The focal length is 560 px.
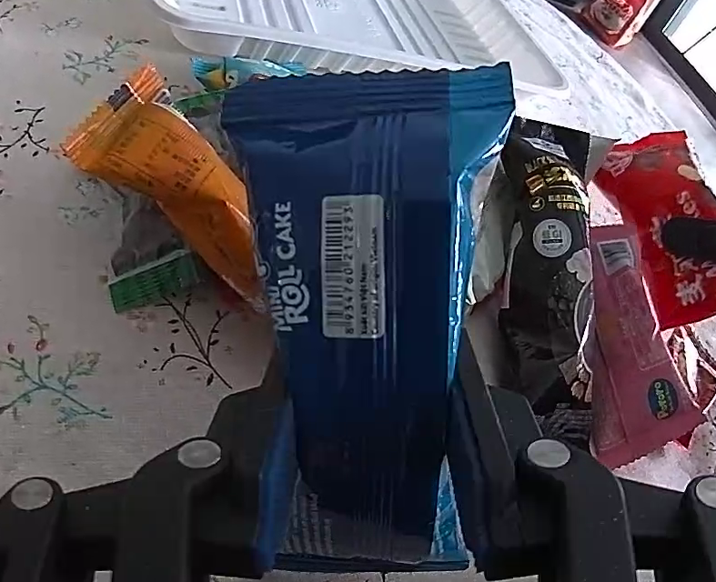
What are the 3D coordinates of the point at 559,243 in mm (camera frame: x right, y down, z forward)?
(76, -17, 202)

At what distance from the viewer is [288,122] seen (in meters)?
0.085

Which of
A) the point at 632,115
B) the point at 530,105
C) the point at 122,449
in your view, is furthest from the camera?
the point at 632,115

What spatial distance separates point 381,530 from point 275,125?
0.258ft

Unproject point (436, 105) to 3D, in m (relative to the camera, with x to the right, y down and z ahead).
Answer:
(0.012, -0.029, 0.082)

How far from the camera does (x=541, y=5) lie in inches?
20.58

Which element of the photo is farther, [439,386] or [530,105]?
[530,105]

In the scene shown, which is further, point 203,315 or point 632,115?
point 632,115

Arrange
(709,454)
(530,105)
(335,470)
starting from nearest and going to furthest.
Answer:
1. (335,470)
2. (709,454)
3. (530,105)

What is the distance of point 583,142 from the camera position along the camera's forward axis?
0.230 m

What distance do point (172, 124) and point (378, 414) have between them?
10.9 cm

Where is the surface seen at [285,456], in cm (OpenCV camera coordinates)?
(-1.2, 2.7, 8.8)

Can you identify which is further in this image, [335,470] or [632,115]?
[632,115]

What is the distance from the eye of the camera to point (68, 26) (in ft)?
0.783

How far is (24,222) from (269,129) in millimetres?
140

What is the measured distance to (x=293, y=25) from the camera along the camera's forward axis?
0.304 metres

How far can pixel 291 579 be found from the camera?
14.5 centimetres

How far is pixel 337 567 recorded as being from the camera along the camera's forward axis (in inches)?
4.41

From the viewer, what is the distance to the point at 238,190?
0.157 m

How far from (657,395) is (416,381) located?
0.142 meters

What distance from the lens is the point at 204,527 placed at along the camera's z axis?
2.80 inches

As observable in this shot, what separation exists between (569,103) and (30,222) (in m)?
0.377

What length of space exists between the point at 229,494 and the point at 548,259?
0.527 ft
